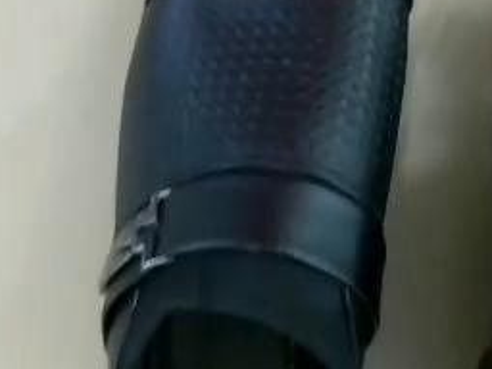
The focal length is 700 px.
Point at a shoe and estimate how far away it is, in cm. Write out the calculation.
Position in the image: (268, 72)
Opposite edges: (118, 193), (381, 222)
Size in pixels = √((381 - 118)² + (222 - 193)²) = 265 px
True size ≈ 7.7 cm
Distance from the camera = focal length × true size / size in pixels = 700 × 7.7 / 265 = 20.3 cm
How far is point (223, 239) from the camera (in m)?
0.170
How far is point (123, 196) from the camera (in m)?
0.201
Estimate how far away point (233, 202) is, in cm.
17.6
